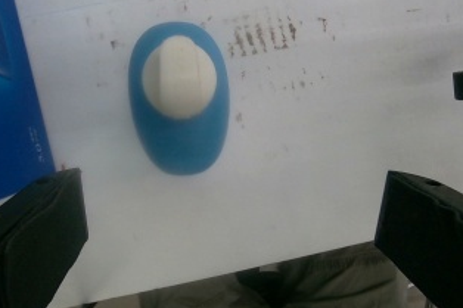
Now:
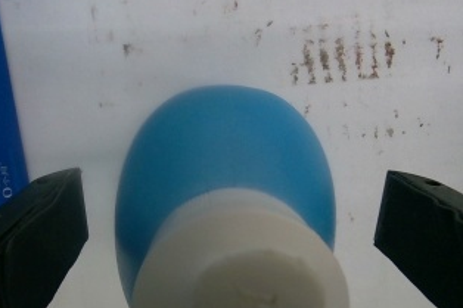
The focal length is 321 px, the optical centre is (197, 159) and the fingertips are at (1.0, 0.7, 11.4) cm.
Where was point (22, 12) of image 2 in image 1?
[38, 26]
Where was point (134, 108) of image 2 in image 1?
[122, 85]
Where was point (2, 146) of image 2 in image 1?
[31, 116]
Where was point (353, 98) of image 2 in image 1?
[273, 63]
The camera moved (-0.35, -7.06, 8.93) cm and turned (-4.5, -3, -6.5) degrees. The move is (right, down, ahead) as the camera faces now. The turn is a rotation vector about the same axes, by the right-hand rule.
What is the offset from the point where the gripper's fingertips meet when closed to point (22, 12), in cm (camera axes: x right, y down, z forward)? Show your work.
Same point in image 1: (38, 26)
Lens distortion: small
Corrected for the turn = (38, 26) rotated by (4.5, 3, 6.5) degrees = (70, -18)
Parallax in x = 70 − 22 = 48 px
Pixels from centre = 70 − 197 = -127 px
Depth = (focal length × move right − pixels from centre × move ahead) ÷ parallax = (321 × (-0.35) − (-127) × 8.93) ÷ 48 = (-112.35 − (-1134.11)) ÷ 48 = 1021.76 ÷ 48 = 21.3 cm
Right of the camera ≈ -11.8 cm
Down from the camera ≈ -9.8 cm
From the fingertips = (right, down, depth) − fingertips = (-11.8, -9.8, 21.3) − (1.0, 0.7, 11.4) = (-12.8, -10.5, 9.9) cm
Would the fingertips close on that exact spot? no
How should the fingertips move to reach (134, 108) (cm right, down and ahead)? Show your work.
Same point in image 1: (122, 85)
Lens distortion: small
Corrected for the turn = (122, 85) rotated by (4.5, 3, 6.5) degrees = (148, 52)
Parallax in y = 52 − 108 = -56 px
Pixels from centre = 52 − 159 = -107 px
Depth = (focal length × move down − pixels from centre × move ahead) ÷ parallax = (321 × (-7.06) − (-107) × 8.93) ÷ (-56) = (-2266.26 − (-955.51)) ÷ (-56) = -1310.75 ÷ (-56) = 23.4 cm
Right of the camera = (x − centre x) × depth ÷ focal length = (134 − 197) × 23.4 ÷ 321 = -4.6 cm
Down from the camera = (y − centre y) × depth ÷ focal length = (108 − 159) × 23.4 ÷ 321 = -3.7 cm
From the fingertips = (right, down, depth) − fingertips = (-4.6, -3.7, 23.4) − (1.0, 0.7, 11.4) = (-5.6, -4.4, 12.0) cm
Would the fingertips close on that exact spot? no
